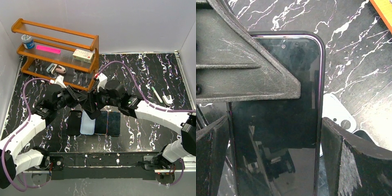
the phone at (295, 73) lateral offset from jaws ... right by 0.016m
fingertip plane to the phone at (295, 73) ... 0.015m
